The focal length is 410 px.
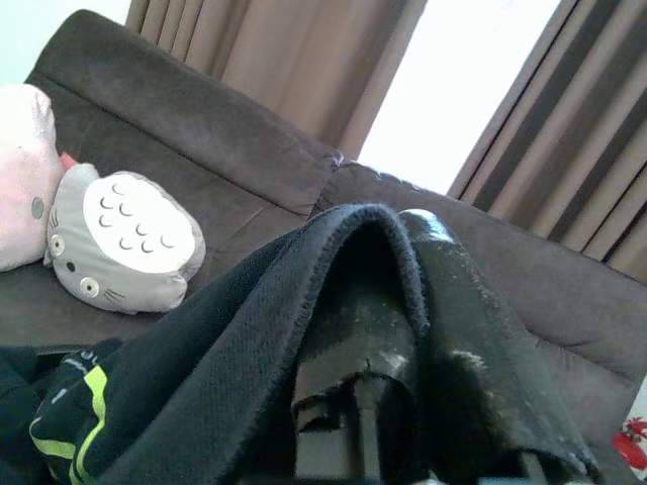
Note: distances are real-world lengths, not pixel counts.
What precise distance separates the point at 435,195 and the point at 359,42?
50.6cm

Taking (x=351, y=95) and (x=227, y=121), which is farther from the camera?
(x=351, y=95)

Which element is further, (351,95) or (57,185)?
(351,95)

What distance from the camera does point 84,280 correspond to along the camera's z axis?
0.736 metres

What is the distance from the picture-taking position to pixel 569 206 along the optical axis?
110.6 cm

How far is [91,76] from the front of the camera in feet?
3.285

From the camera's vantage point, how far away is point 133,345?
0.414ft

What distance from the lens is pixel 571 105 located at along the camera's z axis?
1.028m

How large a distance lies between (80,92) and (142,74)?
0.522 feet

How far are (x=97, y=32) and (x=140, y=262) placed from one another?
26.92 inches

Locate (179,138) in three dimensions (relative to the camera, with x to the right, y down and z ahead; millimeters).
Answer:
(-347, -242, 979)

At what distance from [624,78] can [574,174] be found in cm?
25.0

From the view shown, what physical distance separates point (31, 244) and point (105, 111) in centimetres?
41.7

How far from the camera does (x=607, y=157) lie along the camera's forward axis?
1059 millimetres

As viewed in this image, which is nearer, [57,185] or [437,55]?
[57,185]

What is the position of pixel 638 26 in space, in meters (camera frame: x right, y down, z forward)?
(0.751, -0.508, 0.970)

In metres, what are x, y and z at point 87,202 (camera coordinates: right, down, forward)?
(-0.436, -0.068, 0.749)

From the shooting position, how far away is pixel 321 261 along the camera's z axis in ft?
0.206

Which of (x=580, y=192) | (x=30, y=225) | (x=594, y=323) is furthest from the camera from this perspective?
(x=580, y=192)

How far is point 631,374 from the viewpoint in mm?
910

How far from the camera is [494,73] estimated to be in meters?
1.082

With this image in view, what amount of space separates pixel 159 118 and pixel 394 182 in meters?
0.596

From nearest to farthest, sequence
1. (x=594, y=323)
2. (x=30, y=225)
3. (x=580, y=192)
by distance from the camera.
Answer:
1. (x=30, y=225)
2. (x=594, y=323)
3. (x=580, y=192)
